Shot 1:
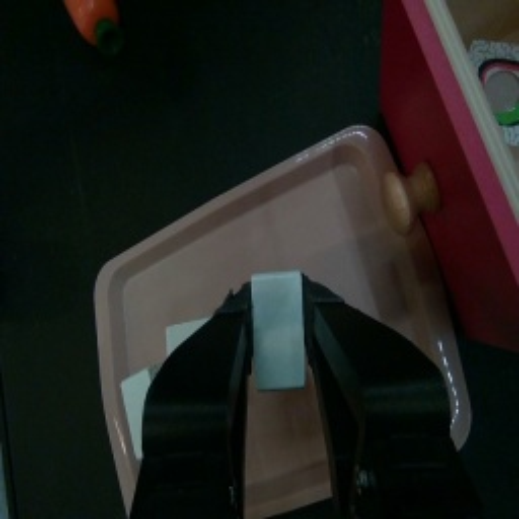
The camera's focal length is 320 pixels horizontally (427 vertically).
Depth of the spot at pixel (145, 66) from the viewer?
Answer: 25.1 cm
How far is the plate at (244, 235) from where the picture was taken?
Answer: 20.9 cm
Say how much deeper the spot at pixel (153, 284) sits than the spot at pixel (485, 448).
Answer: 6.3 cm
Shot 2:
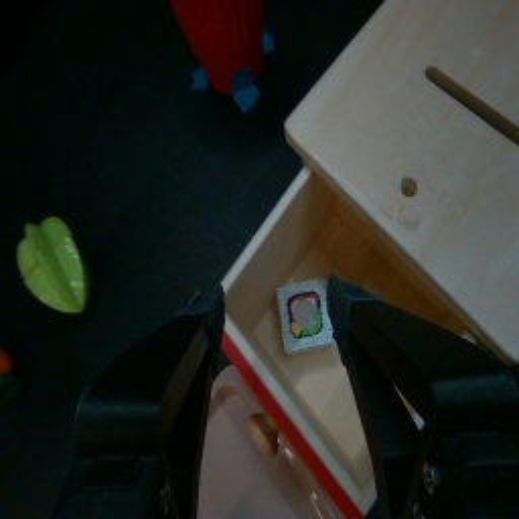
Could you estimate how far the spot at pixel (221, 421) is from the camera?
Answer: 24.5 cm
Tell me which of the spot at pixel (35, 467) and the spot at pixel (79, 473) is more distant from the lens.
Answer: the spot at pixel (35, 467)
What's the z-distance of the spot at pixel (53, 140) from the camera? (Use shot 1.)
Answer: 26.6 cm
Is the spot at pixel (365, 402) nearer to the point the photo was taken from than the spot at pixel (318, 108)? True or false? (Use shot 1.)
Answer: true
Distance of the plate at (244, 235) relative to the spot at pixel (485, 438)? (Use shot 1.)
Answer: 15.6 cm
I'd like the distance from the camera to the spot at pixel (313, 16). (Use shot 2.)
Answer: 34.8 cm
